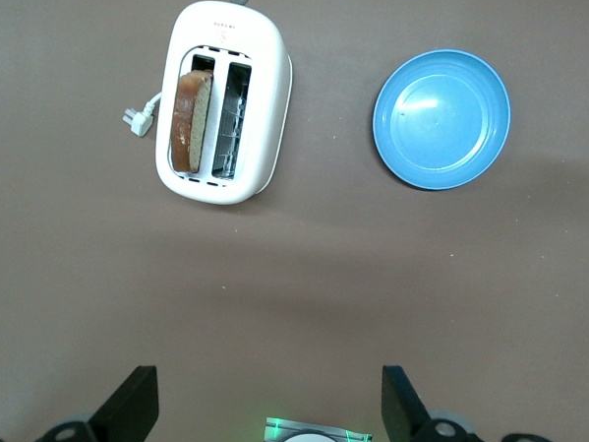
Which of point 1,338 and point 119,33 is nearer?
point 119,33

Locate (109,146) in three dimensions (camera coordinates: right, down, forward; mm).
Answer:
(-292, -118, 602)

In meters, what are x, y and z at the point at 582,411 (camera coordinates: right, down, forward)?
(0.510, 0.338, 0.661)

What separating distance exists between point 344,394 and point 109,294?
1.467 ft

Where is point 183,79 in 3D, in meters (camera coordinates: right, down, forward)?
(-0.109, -0.139, 0.377)

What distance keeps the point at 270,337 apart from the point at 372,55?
47.9 cm

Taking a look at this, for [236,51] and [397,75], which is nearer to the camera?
[236,51]

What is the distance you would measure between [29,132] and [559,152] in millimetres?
827

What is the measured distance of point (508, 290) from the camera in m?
0.624

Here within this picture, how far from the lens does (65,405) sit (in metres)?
0.696

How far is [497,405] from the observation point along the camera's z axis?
26.16 inches

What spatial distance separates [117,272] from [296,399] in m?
0.385

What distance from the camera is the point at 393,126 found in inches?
22.61

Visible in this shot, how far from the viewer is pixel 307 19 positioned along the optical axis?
0.559m

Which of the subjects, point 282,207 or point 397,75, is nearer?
point 397,75

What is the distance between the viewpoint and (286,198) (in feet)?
1.995

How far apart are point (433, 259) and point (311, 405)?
0.338 meters

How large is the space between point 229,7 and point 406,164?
1.075 feet

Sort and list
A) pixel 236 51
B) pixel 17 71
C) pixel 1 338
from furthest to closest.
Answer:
pixel 1 338, pixel 17 71, pixel 236 51

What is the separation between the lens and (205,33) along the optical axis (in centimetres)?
41.4

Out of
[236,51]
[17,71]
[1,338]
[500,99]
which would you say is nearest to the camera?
[236,51]

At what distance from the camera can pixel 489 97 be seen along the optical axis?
1.823ft

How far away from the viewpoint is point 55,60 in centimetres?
58.1
